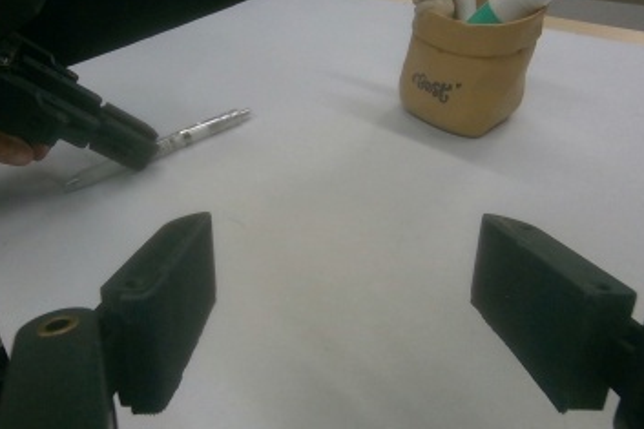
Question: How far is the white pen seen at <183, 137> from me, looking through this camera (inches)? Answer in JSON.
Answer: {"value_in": 12}

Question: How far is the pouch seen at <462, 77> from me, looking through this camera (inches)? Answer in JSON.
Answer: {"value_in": 10}

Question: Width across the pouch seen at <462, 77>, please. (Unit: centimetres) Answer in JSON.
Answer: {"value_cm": 8}

